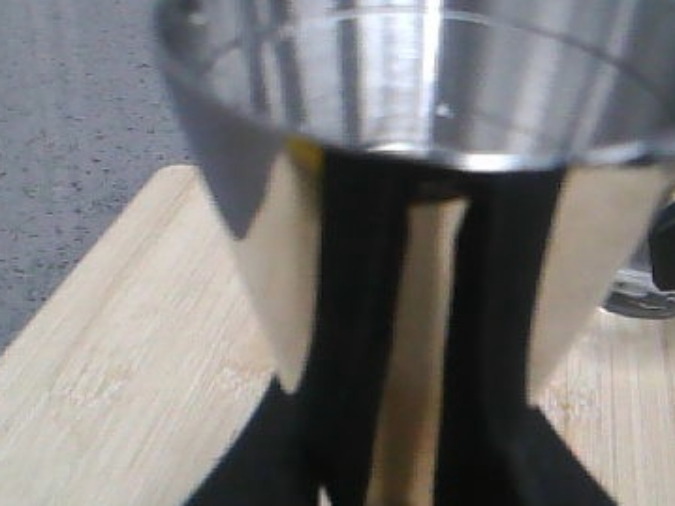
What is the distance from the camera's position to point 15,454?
227 mm

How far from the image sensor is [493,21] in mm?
87

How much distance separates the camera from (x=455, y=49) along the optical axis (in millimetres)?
89

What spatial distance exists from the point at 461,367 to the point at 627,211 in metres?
0.017

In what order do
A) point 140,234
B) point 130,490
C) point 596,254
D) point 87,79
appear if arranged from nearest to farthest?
point 596,254 < point 130,490 < point 140,234 < point 87,79

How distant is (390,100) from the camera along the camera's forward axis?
9.2cm

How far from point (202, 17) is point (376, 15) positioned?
0.062 ft

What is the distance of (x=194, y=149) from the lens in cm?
7.1

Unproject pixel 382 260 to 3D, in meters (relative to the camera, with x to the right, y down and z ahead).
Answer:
(0.003, 0.000, 0.061)

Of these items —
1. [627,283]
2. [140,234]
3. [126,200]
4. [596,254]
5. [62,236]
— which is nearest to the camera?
[596,254]

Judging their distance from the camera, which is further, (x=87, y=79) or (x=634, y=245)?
(x=87, y=79)

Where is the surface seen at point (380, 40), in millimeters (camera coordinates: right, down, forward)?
(4, -21, 90)

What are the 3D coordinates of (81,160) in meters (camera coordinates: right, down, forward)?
(-0.101, -0.037, 0.375)

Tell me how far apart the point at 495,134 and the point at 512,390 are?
0.084 feet

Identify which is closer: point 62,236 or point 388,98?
point 388,98

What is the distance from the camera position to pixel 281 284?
6.9cm

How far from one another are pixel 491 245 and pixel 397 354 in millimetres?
13

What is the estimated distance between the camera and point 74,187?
35.9 cm

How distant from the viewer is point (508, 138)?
8.9 cm

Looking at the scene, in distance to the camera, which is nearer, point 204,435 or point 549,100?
point 549,100

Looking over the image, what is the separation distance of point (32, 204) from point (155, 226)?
0.219 feet

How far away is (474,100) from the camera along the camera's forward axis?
0.090 metres
